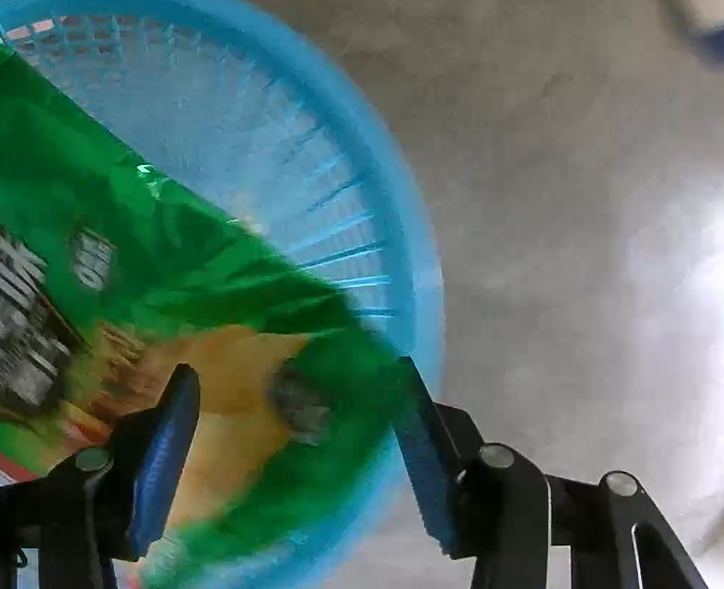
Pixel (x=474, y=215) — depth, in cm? approx. 39.2 centimetres
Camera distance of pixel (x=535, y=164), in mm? approx. 416 millimetres
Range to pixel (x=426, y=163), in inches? approx. 14.9 inches
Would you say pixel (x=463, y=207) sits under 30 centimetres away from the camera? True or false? false
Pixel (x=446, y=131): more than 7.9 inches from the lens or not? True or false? true
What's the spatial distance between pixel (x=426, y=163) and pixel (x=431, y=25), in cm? approx. 15.2 centimetres
